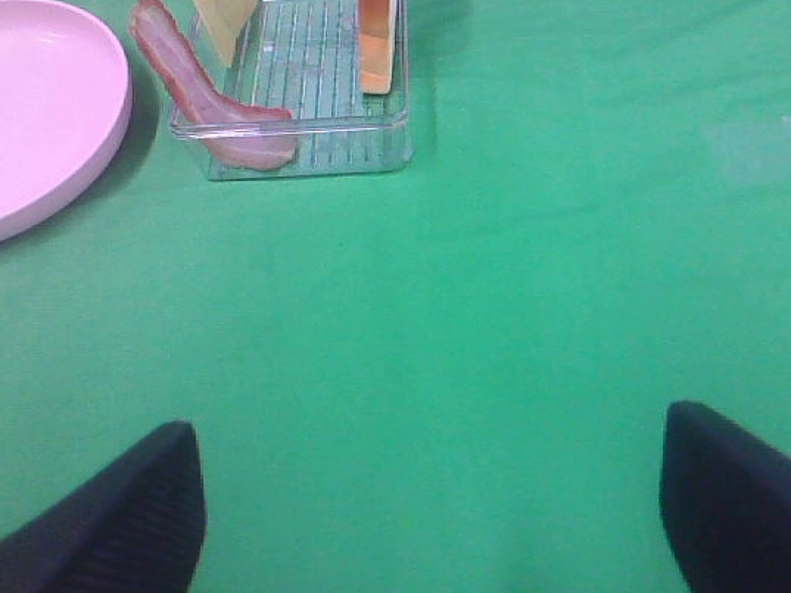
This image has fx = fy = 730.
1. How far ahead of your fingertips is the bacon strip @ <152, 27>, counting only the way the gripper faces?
30.4 cm or so.
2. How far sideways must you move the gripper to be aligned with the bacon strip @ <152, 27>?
From here, 13.1 cm to the left.
